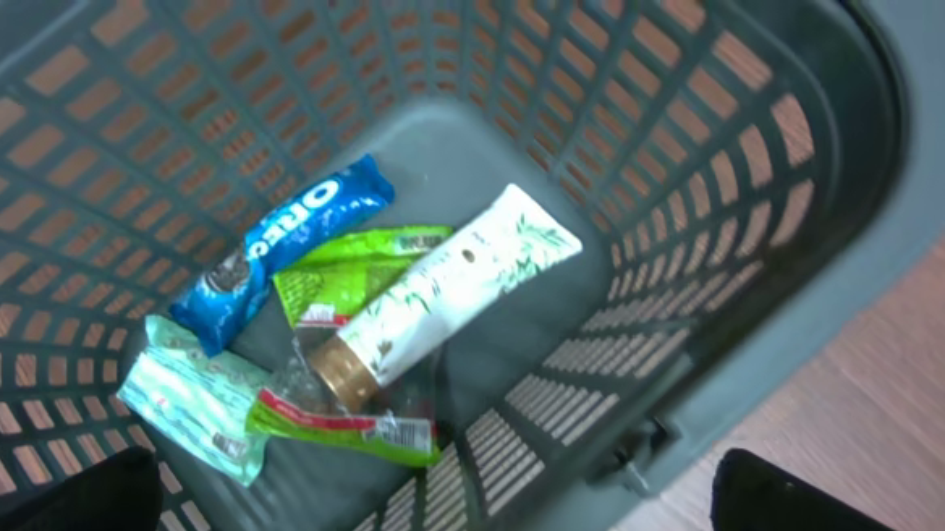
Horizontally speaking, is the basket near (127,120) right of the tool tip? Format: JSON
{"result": false}
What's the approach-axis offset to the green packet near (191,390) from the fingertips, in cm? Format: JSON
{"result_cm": 24.2}
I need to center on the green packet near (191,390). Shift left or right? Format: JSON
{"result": "left"}
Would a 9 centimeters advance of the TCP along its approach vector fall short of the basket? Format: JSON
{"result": true}
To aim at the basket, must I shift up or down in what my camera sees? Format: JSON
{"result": "up"}
